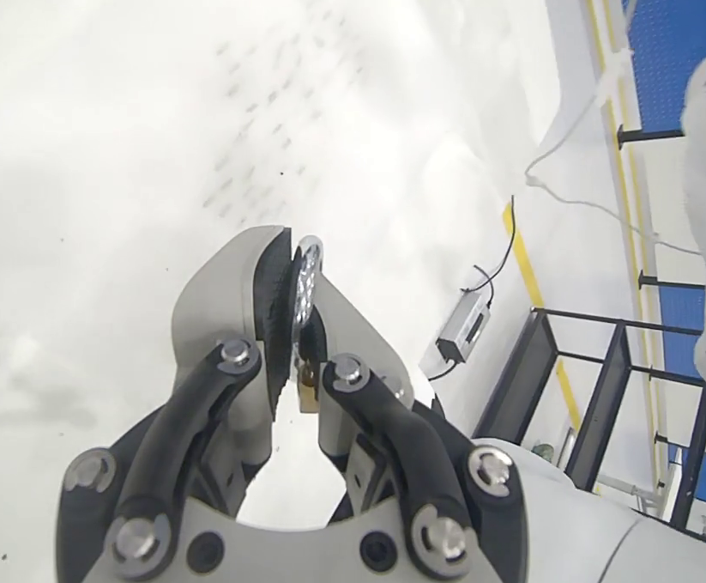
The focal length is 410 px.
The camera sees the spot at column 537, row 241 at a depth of 2.232m.
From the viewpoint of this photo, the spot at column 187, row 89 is 0.172m away.
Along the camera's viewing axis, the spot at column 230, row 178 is 0.194m out.
